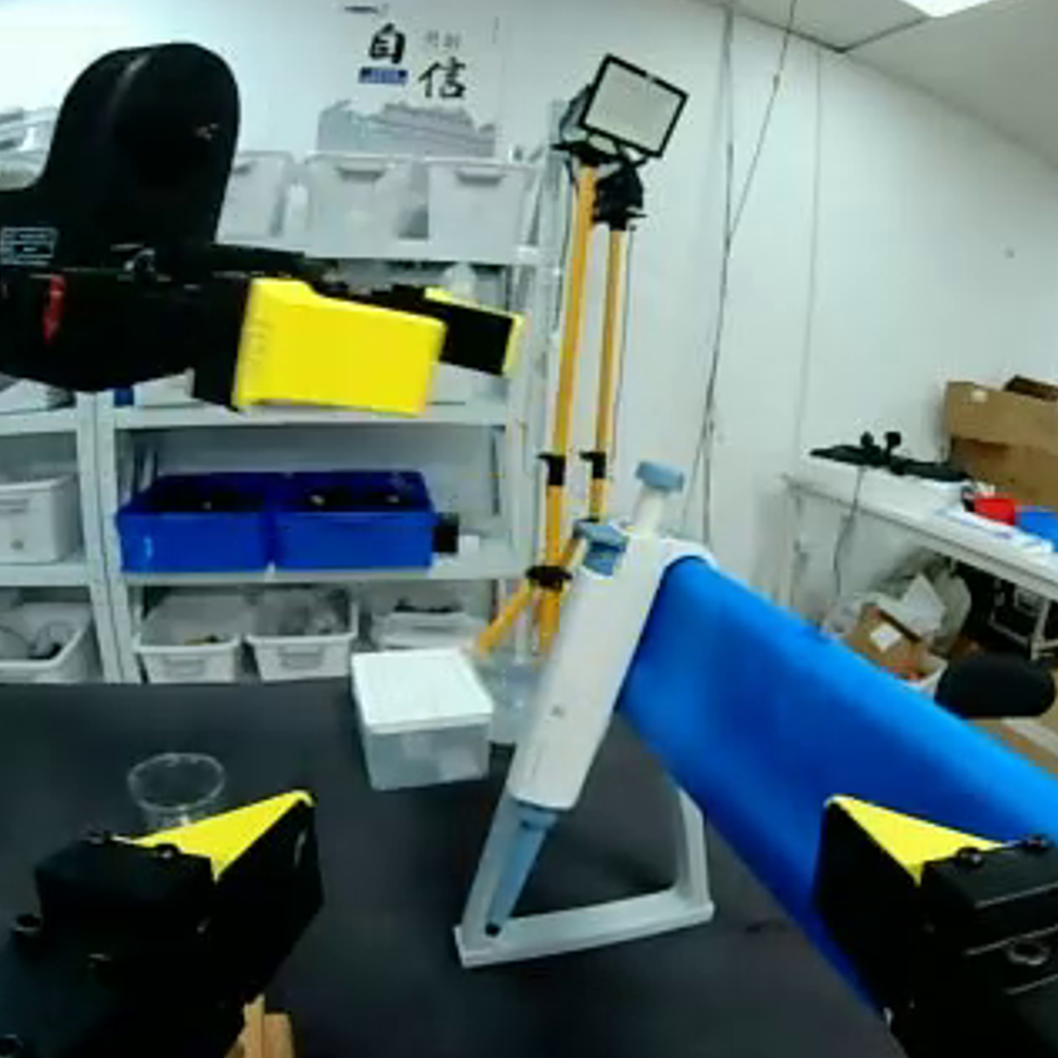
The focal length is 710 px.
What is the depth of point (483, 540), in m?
2.04
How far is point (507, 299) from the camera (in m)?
2.12
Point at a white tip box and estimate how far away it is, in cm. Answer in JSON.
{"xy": [420, 714], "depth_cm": 53.6}
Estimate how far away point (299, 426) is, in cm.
214.6
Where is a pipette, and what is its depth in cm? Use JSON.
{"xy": [570, 677], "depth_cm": 26.5}
